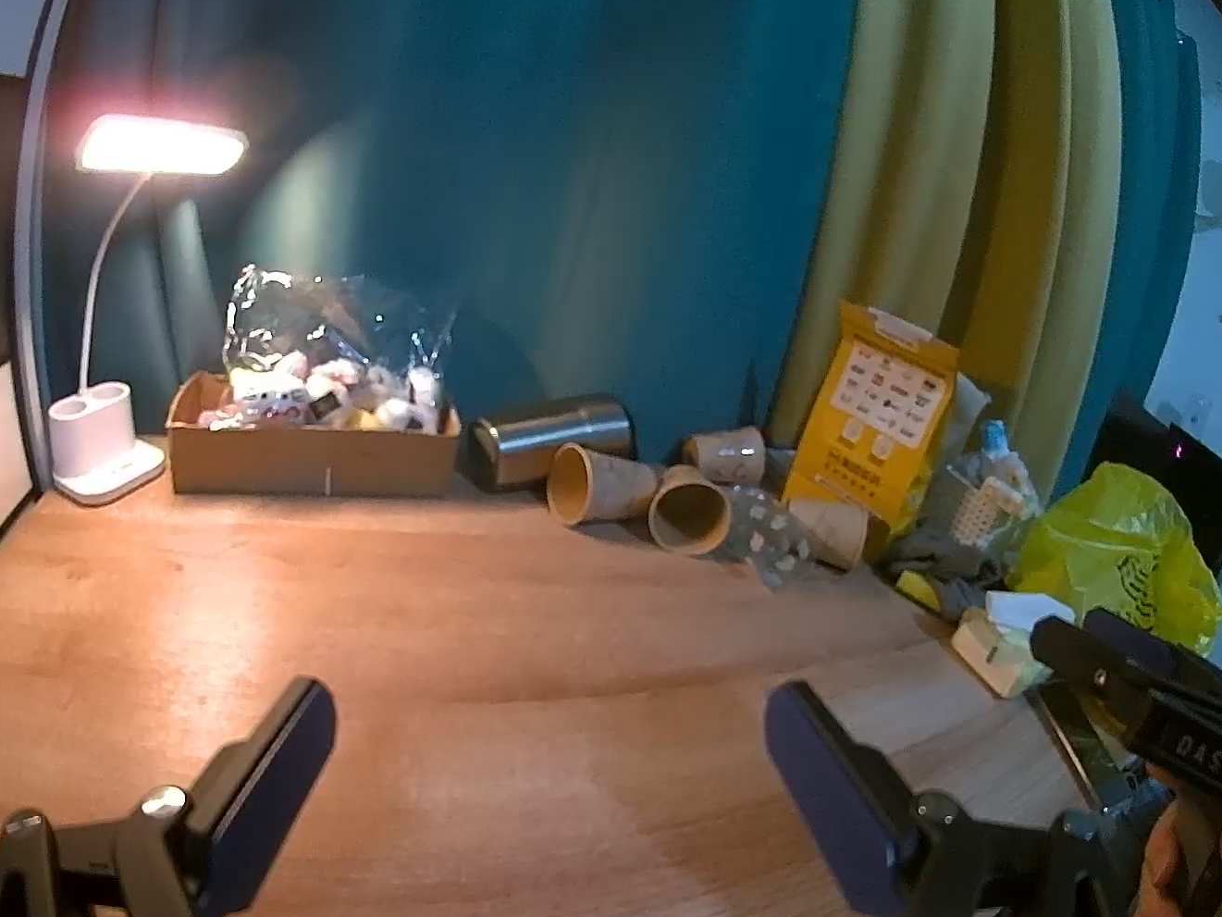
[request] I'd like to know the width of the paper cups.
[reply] 6.3 centimetres.
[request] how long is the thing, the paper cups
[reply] 9.8 centimetres.
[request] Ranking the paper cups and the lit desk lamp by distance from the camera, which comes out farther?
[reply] The paper cups.
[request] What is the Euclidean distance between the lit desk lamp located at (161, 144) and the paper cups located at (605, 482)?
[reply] 46.5 centimetres.
